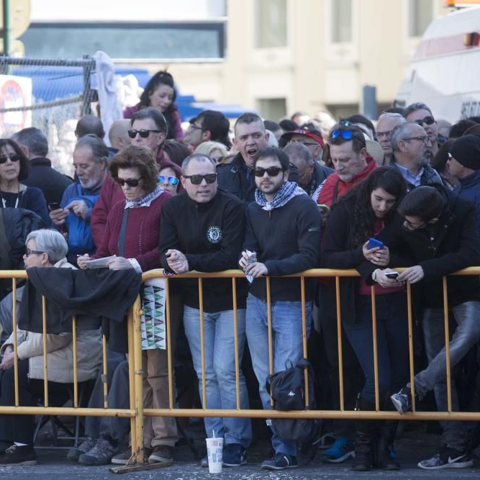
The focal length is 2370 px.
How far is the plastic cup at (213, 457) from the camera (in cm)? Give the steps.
Edge pixels: (214, 437), (216, 473)
Physical size ≈ 21.9 cm
Apparent size = √((216 - 214)² + (473 - 437)²) = 36 px
Distance from the camera = focal length × physical size / apparent size = 2370 × 21.9 / 36 = 1441.8 cm
